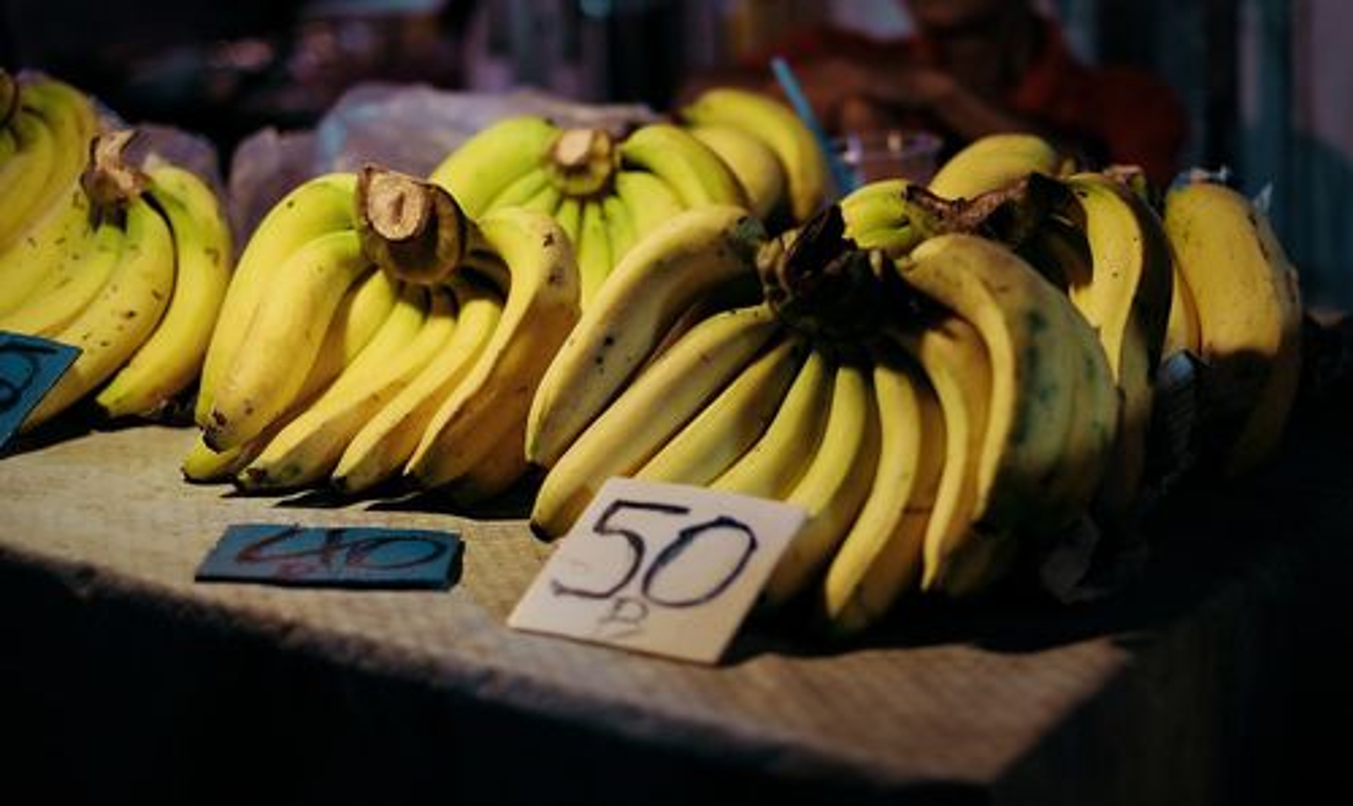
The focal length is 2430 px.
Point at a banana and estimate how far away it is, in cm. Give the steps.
Position in the image: (1013, 374)
Opposite edges: (986, 239), (1026, 523)
Span in the image = sqrt((1026 - 986)**2 + (523 - 239)**2) = 287 px
True span ~ 12.9 cm
Depth = focal length * true span / span in the image = 2430 * 12.9 / 287 = 109.2 cm
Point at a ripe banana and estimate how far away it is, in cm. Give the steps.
Position in the image: (1237, 317)
Opposite edges: (1216, 185), (1262, 461)
Span in the image = sqrt((1262 - 1216)**2 + (461 - 185)**2) = 280 px
True span ~ 15.1 cm
Depth = focal length * true span / span in the image = 2430 * 15.1 / 280 = 131.0 cm
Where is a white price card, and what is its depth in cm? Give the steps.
Position in the image: (658, 569)
Opposite edges: (512, 612), (802, 523)
Span in the image = sqrt((802 - 512)**2 + (612 - 523)**2) = 303 px
True span ~ 14.1 cm
Depth = focal length * true span / span in the image = 2430 * 14.1 / 303 = 113.1 cm
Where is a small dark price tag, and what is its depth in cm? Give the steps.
Position in the image: (331, 558)
Opposite edges: (207, 555), (453, 558)
Span in the image = sqrt((453 - 207)**2 + (558 - 555)**2) = 246 px
True span ~ 12.4 cm
Depth = focal length * true span / span in the image = 2430 * 12.4 / 246 = 122.5 cm
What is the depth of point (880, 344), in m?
1.185
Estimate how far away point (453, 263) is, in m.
1.357
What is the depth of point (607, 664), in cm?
109.3
